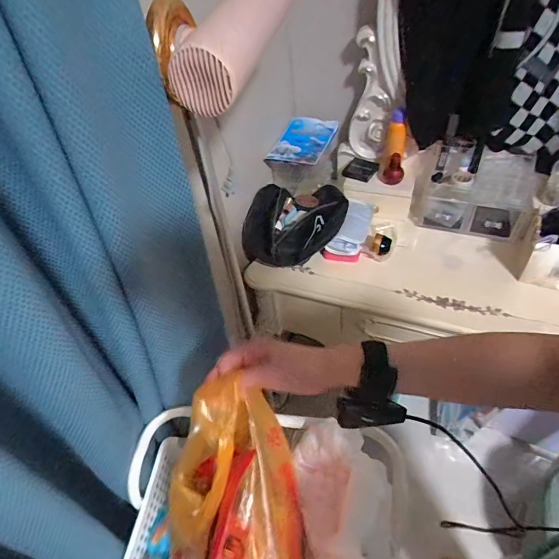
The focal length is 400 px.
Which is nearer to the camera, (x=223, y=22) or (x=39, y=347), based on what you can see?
(x=39, y=347)

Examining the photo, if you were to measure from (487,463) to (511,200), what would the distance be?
0.843 m

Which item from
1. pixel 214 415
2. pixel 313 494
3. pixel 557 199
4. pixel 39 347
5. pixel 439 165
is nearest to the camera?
pixel 214 415

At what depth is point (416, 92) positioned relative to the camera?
957 mm

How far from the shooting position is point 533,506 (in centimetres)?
106.0

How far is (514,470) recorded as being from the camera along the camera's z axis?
4.081 feet

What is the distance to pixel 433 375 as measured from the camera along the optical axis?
0.409 meters

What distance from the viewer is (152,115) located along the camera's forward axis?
425 mm

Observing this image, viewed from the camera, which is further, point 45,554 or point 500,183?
point 500,183

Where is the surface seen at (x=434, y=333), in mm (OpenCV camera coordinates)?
(350, 122, 905)

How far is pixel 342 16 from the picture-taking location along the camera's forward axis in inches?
35.04

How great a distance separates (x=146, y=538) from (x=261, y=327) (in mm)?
586

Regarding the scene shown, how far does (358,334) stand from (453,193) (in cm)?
40.7

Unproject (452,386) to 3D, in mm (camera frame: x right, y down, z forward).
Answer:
(176, 109, 405)

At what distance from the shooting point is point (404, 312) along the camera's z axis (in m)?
0.891

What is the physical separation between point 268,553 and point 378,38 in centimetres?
92.1

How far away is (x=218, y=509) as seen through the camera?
0.381m

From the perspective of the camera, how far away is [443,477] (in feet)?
4.368

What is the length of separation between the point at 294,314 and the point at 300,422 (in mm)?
453

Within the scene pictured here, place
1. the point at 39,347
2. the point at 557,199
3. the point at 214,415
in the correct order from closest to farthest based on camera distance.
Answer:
the point at 214,415 < the point at 39,347 < the point at 557,199

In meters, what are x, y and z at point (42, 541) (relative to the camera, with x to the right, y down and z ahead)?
(-0.290, 0.322, 0.483)

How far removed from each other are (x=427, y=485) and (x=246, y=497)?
1.186 meters

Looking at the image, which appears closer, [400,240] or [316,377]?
[316,377]
